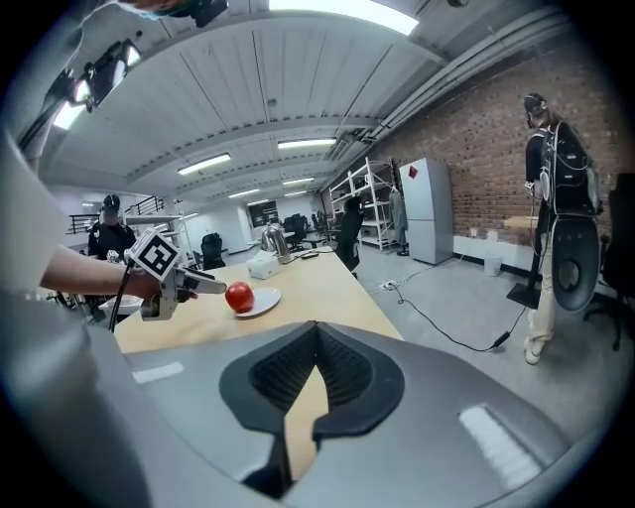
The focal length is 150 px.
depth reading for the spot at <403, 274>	1.9 m.
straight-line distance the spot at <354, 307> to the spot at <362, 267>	2.3 m.
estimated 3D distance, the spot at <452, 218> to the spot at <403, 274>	1.2 m.
